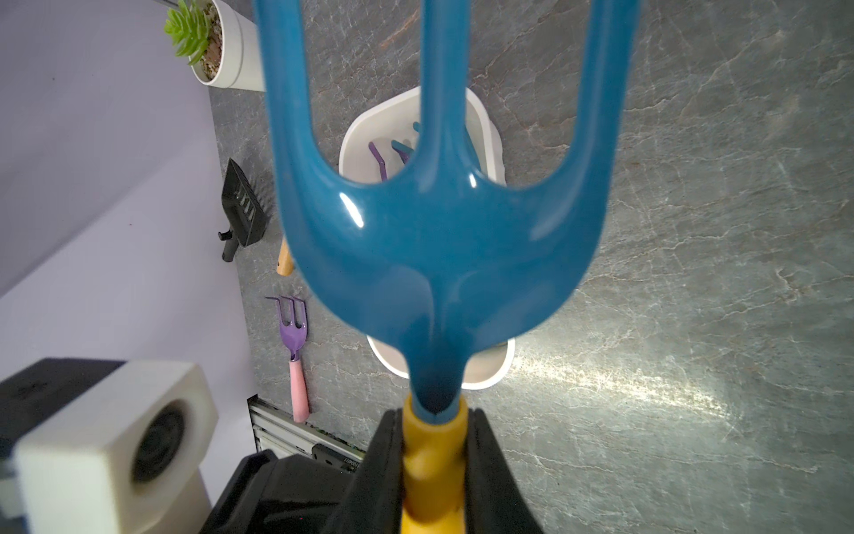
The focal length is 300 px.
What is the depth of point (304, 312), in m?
0.476
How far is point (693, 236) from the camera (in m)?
0.220
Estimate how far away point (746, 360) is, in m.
0.216
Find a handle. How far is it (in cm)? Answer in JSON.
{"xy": [298, 381], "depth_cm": 49.2}
